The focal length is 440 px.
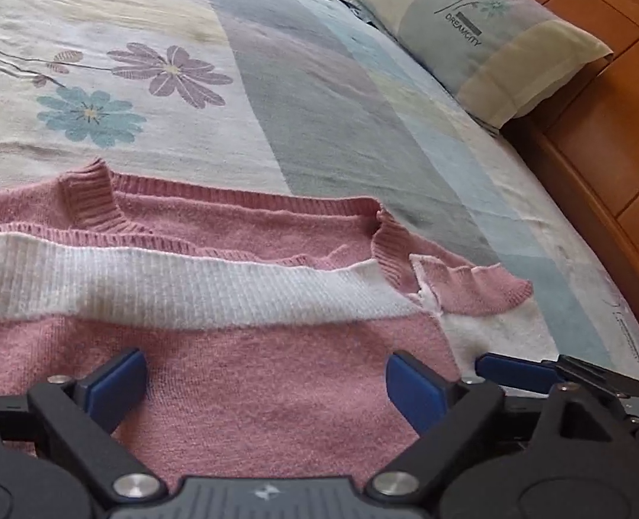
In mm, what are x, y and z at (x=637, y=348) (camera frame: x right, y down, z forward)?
(541, 148, 593)

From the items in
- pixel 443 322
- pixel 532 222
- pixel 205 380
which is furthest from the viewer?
pixel 532 222

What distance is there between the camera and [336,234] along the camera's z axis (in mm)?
280

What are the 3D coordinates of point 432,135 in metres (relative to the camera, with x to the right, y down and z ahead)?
(0.162, -0.172, 0.594)

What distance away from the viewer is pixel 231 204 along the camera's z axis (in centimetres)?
24.9

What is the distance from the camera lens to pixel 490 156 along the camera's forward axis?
718mm

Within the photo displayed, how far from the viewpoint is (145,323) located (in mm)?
152

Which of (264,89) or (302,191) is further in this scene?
(264,89)

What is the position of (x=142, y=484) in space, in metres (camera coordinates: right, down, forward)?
(-0.029, 0.038, 0.064)

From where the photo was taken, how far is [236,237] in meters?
0.238

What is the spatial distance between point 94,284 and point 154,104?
0.188 meters

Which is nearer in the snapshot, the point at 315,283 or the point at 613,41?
the point at 315,283

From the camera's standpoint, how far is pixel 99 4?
350 mm

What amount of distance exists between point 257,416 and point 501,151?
2.610ft

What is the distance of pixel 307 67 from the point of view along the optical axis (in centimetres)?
50.1

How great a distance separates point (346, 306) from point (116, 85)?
0.741ft

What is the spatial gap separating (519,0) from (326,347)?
0.925 metres

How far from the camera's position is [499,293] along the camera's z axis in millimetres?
330

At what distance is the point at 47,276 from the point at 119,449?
96 mm

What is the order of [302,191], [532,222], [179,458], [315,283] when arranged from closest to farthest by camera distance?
[179,458] < [315,283] < [302,191] < [532,222]

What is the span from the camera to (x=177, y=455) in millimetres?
130

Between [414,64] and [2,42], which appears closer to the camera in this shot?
[2,42]

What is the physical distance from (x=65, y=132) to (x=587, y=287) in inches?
26.99
